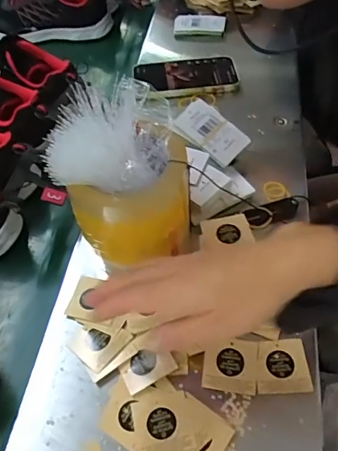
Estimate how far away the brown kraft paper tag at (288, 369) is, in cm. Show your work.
Endpoints: (256, 379), (311, 379)
Real span ≈ 4.6 cm
Span in pixels = 311 − 256 = 55 px
Focal length ≈ 440 px
Depth = focal length × real span / span in pixels = 440 × 4.6 / 55 = 36.8 cm
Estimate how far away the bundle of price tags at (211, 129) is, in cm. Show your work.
Endpoints: (183, 111), (239, 154)
Real span ≈ 8.1 cm
Span in pixels = √((239 − 183)² + (154 − 111)²) = 71 px
Depth = focal length × real span / span in pixels = 440 × 8.1 / 71 = 50.2 cm
